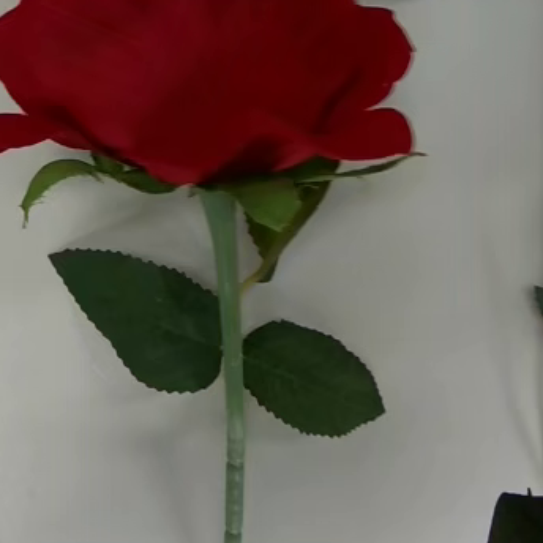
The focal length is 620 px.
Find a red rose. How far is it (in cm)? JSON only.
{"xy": [272, 5], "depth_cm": 10.0}
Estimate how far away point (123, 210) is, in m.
0.172
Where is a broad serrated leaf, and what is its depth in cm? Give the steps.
Pixel: (305, 381)
Edge pixels: (280, 419), (339, 343)
Span in pixels = √((339 − 280)² + (419 − 343)²) = 96 px
Physical span ≈ 3.0 cm
Distance = focal length × physical span / span in pixels = 620 × 3.0 / 96 = 19.4 cm
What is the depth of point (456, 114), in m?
0.182
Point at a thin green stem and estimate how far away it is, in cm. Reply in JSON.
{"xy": [234, 430], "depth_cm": 17.8}
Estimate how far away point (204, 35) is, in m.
0.098
